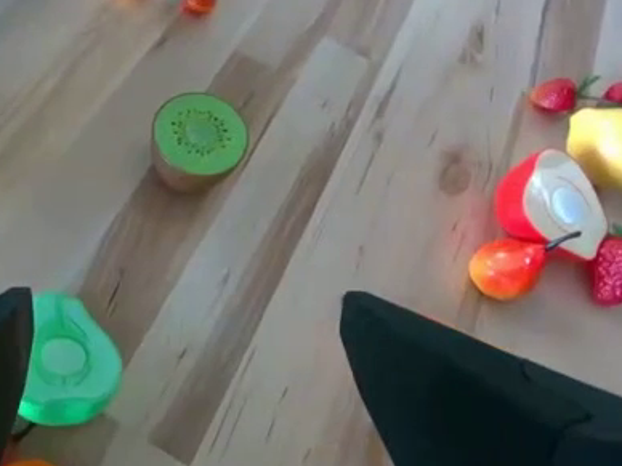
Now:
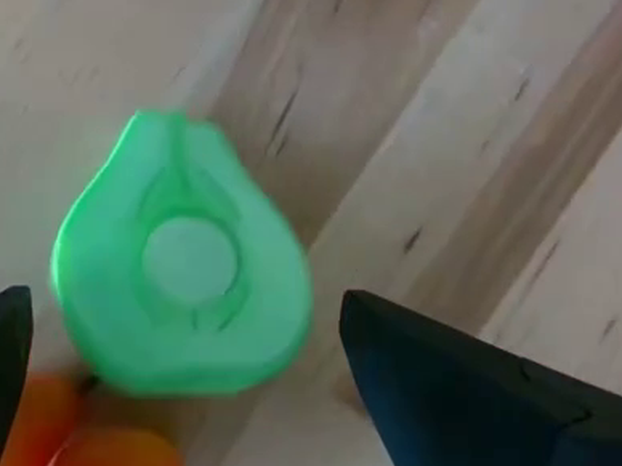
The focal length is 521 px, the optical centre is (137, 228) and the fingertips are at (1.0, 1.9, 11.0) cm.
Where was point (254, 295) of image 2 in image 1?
[93, 371]
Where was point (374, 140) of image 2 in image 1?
[158, 306]
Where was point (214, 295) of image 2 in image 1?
[74, 371]
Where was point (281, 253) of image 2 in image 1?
[108, 354]
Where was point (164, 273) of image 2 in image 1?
[50, 361]
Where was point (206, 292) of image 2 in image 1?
[70, 369]
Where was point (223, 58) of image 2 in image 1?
[83, 268]
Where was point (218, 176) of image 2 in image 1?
[78, 322]
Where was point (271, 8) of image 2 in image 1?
[106, 244]
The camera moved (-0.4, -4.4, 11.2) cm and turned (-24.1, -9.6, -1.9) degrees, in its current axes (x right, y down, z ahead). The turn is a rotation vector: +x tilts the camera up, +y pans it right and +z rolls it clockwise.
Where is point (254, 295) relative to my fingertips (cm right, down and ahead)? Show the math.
In image 1: (93, 371)
Lens distortion: small
Corrected for the turn = (93, 371) rotated by (24.1, 9.6, 1.9) degrees = (181, 147)
Parallax in y = 147 - 295 = -148 px
Pixels from centre = 147 - 228 = -81 px
Depth = (focal length * move down - pixels from centre * move ahead) / parallax = (521 * (-4.4) - (-81) * 11.2) / (-148) = (-2292.4 - (-907.2)) / (-148) = -1385.2 / (-148) = 9.4 cm
Right of the camera = (x - centre x) * depth / focal length = (254 - 137) * 9.4 / 521 = 2.1 cm
Down from the camera = (y - centre y) * depth / focal length = (295 - 228) * 9.4 / 521 = 1.2 cm
Offset = (right, down, depth) - fingertips = (2.1, 1.2, 9.4) - (1.0, 1.9, 11.0) = (1.1, -0.7, -1.6) cm
Would the fingertips close on that exact spot? maybe
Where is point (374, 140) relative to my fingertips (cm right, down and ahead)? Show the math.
In image 1: (158, 306)
Lens distortion: small
Corrected for the turn = (158, 306) rotated by (24.1, 9.6, 1.9) degrees = (251, 84)
Parallax in x = 251 - 374 = -123 px
Pixels from centre = 251 - 137 = 114 px
Depth = (focal length * move right - pixels from centre * move ahead) / parallax = (521 * (-0.4) - 114 * 11.2) / (-123) = (-208.4 - 1276.8) / (-123) = -1485.2 / (-123) = 12.1 cm
Right of the camera = (x - centre x) * depth / focal length = (374 - 137) * 12.1 / 521 = 5.5 cm
Down from the camera = (y - centre y) * depth / focal length = (140 - 228) * 12.1 / 521 = -2.0 cm
Offset = (right, down, depth) - fingertips = (5.5, -2.0, 12.1) - (1.0, 1.9, 11.0) = (4.5, -3.9, 1.1) cm
Would the fingertips close on that exact spot? no
